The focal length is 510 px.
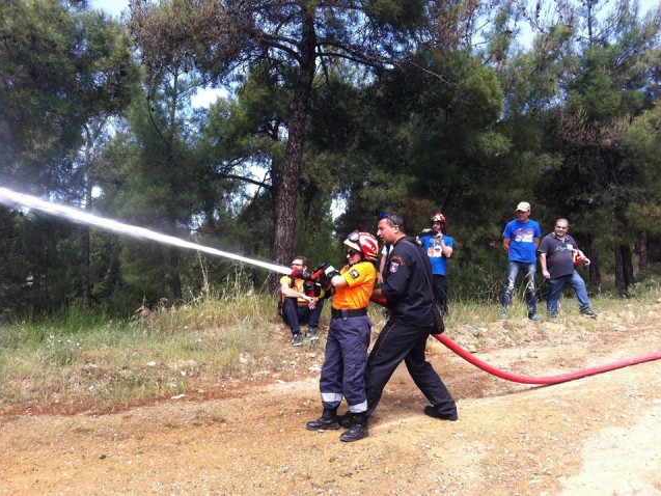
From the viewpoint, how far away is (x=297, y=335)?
645cm

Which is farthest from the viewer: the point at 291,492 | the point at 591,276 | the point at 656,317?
the point at 591,276

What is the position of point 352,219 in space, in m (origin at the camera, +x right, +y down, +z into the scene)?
(0.65, -0.85, 15.12)

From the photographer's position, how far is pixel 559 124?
15906 millimetres

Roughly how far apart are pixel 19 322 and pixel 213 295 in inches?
122

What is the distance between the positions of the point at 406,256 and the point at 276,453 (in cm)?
178

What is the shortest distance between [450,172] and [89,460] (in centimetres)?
1075

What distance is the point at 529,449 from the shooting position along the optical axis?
3.62 metres

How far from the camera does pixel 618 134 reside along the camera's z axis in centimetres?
1557

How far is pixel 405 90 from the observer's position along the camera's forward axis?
371 inches

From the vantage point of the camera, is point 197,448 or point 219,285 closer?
point 197,448

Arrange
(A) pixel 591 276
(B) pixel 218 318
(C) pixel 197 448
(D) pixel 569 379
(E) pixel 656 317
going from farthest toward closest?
1. (A) pixel 591 276
2. (E) pixel 656 317
3. (B) pixel 218 318
4. (D) pixel 569 379
5. (C) pixel 197 448

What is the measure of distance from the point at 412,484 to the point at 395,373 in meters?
2.50

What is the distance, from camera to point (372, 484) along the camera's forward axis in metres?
3.23

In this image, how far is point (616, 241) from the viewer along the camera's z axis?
52.9 feet

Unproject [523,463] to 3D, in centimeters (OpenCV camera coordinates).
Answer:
(132, 147, 346)

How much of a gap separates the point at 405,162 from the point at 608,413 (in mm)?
9553

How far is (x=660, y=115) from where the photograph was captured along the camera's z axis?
1535cm

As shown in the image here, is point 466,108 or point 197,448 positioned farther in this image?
point 466,108

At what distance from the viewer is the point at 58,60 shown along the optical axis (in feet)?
28.6

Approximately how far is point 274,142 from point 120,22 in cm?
645

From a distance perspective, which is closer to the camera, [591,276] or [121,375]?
[121,375]

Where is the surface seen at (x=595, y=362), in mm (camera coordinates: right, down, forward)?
(3080, 1335, 5902)
